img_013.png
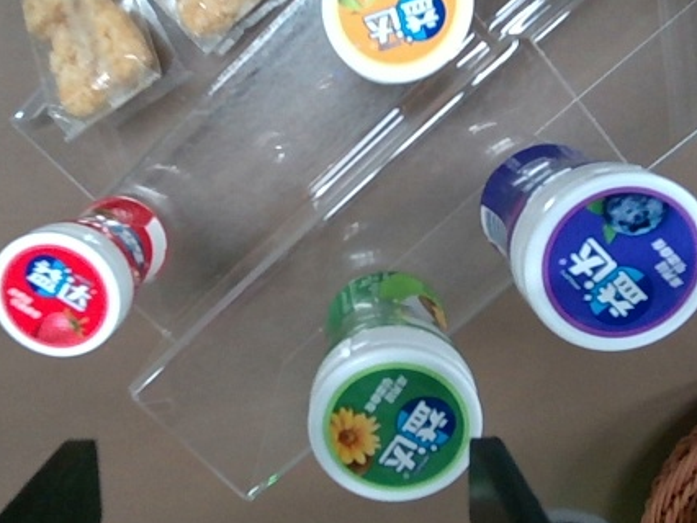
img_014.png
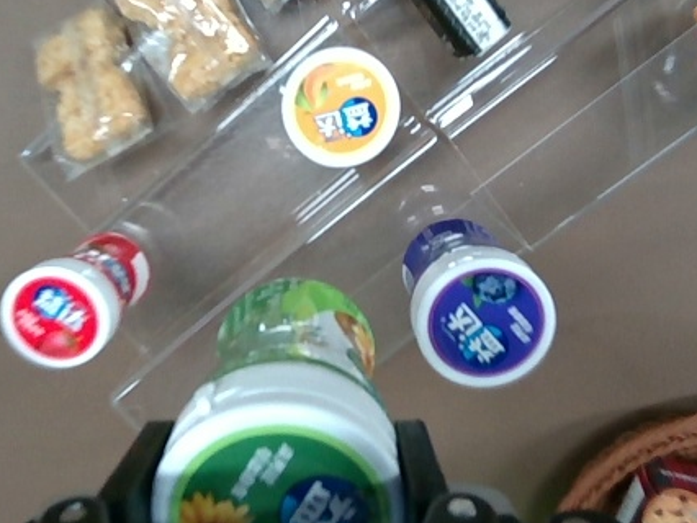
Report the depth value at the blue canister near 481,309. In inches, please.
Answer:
9.8 inches
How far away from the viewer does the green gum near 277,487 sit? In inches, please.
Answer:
5.2 inches
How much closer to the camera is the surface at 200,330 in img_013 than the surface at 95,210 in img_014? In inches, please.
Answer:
7.2 inches
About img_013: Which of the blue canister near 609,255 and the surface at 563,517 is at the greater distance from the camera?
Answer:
the surface at 563,517
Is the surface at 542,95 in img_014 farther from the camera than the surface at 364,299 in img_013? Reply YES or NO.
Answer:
YES
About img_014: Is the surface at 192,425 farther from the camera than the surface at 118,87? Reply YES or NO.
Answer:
NO
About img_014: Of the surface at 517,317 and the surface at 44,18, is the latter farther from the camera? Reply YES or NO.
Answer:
YES
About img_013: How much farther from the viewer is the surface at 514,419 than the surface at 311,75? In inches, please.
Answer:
2.7 inches
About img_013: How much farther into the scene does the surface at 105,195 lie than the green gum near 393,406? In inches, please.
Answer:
8.5 inches
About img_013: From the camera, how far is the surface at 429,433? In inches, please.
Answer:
7.9 inches
